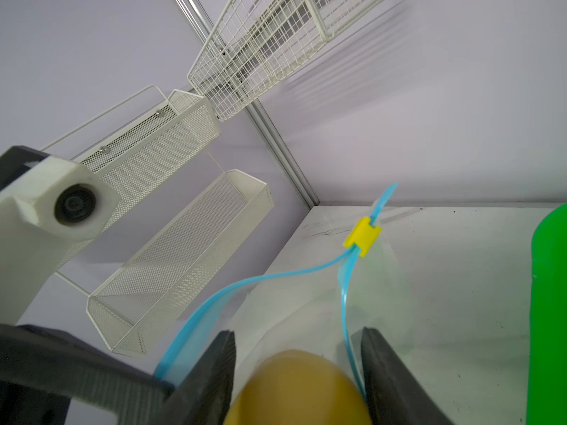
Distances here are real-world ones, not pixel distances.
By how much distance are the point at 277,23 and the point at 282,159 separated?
1.011 ft

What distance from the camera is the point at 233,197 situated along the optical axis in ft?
1.829

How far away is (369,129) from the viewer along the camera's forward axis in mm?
441

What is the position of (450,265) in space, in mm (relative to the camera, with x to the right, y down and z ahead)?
(240, 71, 329)

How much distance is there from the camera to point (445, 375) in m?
0.251

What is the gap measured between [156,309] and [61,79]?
38.6cm

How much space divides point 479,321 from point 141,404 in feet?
1.097

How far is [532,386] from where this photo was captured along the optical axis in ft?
0.472

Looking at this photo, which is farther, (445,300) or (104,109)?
(104,109)

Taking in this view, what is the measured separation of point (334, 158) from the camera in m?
0.556

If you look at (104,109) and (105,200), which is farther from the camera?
(104,109)

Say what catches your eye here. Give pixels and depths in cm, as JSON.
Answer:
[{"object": "yellow-brown potato", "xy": [296, 390], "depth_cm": 7.1}]

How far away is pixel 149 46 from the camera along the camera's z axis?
478mm

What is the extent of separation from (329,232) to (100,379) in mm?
500

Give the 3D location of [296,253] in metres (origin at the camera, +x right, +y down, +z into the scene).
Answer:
(0.033, 0.091, 0.570)

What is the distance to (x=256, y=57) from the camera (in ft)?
1.518

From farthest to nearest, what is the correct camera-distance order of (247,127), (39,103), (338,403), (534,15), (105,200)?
(247,127) > (39,103) > (534,15) > (105,200) > (338,403)

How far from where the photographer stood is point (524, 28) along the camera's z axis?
0.234 m
